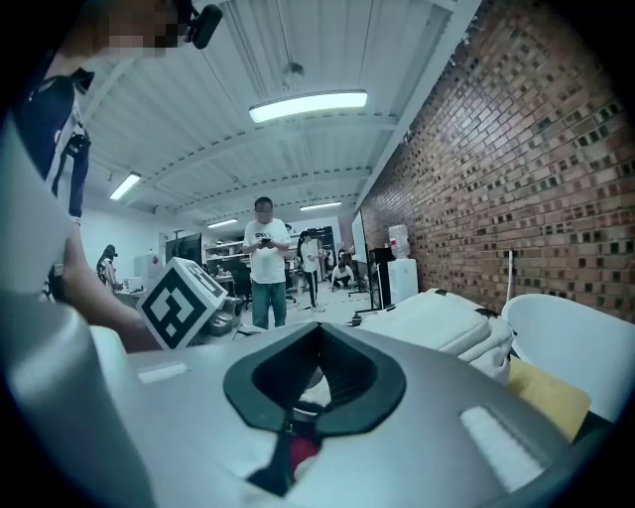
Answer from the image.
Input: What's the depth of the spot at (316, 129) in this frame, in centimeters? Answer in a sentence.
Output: The spot at (316, 129) is at a depth of 169.6 cm.
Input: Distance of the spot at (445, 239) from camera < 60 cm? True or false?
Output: false
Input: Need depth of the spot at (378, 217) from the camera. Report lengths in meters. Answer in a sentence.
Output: The spot at (378, 217) lies at roughly 3.065 m from the camera.
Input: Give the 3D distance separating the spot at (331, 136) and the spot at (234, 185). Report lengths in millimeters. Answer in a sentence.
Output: The actual distance between the spot at (331, 136) and the spot at (234, 185) is close to 2433 mm.
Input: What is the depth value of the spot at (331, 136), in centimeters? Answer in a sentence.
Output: The depth of the spot at (331, 136) is 207.4 cm.
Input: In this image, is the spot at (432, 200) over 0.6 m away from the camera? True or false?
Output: true
